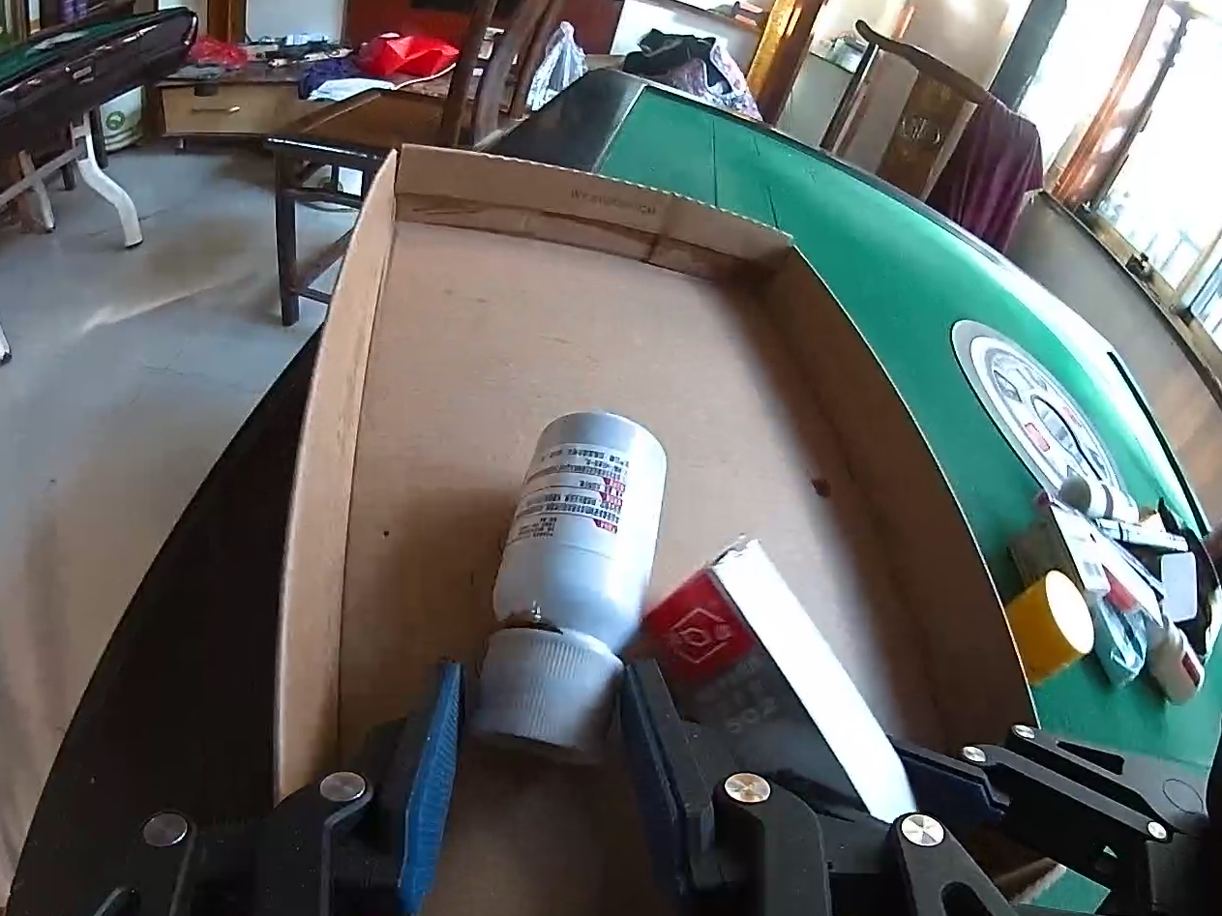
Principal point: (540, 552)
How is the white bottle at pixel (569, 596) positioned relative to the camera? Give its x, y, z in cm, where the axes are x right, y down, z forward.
(0.7, 1.2, 12.0)
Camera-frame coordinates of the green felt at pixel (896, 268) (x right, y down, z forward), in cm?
(29.6, -22.1, 39.1)
